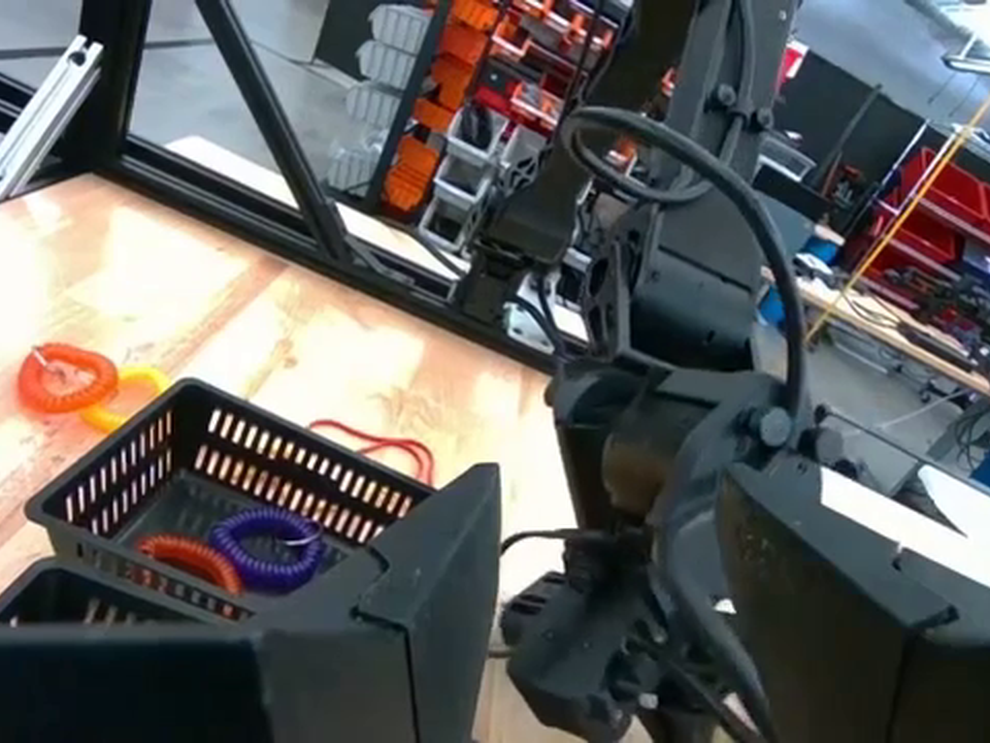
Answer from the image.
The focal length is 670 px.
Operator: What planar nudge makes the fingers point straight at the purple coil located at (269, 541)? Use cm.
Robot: 15.3 left, 14.8 down
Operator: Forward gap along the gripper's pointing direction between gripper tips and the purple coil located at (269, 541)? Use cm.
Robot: 19.9
